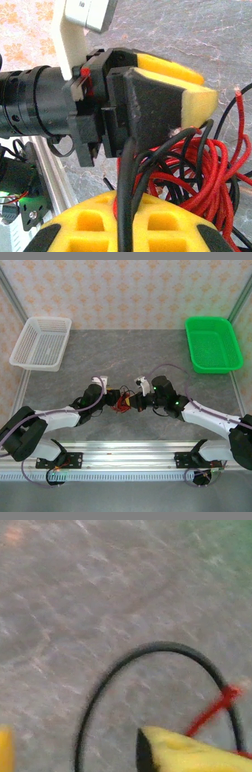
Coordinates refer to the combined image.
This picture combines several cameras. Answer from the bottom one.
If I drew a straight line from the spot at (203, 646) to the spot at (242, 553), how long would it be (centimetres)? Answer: 15.5 cm.
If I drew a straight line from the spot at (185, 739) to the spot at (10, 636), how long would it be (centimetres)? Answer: 13.3 cm.
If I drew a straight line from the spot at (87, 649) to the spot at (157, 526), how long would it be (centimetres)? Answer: 16.0 cm.
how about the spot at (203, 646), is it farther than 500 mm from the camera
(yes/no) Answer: No.
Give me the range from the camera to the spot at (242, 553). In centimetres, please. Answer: 38.8 cm.
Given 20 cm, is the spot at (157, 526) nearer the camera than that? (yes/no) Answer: No.
